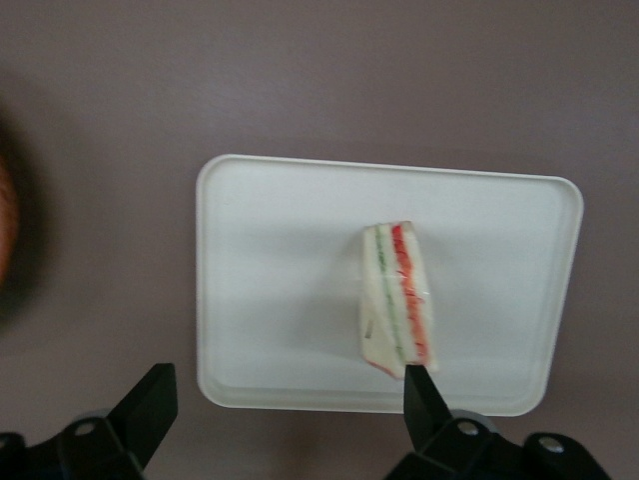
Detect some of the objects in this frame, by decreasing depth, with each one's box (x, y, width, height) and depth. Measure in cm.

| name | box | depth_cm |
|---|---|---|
| white plastic tray | [197, 155, 386, 261] | 38.8 |
| brown round object | [0, 157, 19, 128] | 33.7 |

